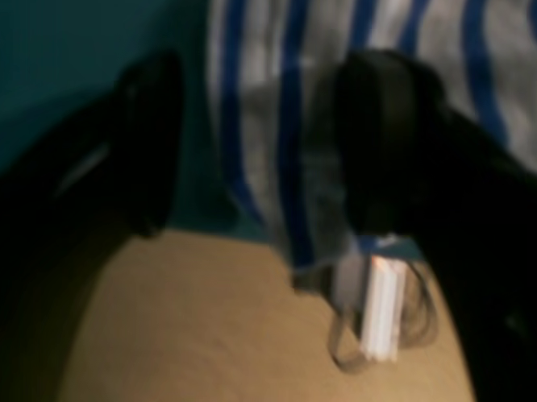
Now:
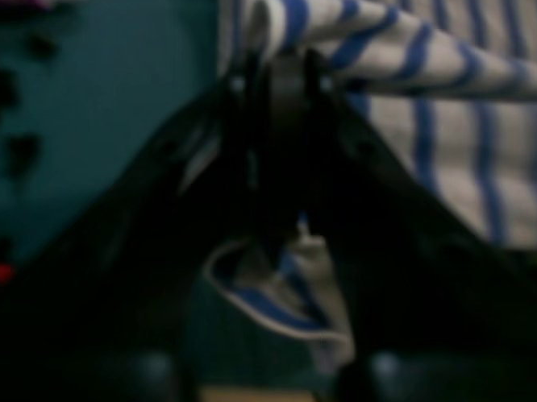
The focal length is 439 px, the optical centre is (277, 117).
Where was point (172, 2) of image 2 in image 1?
out of view
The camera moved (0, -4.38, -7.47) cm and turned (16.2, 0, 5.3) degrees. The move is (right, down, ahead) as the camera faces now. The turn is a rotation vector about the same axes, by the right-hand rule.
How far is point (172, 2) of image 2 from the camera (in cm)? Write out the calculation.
Same point in image 1: out of view, so can't triangulate
Estimated depth ≈ 22.3 cm
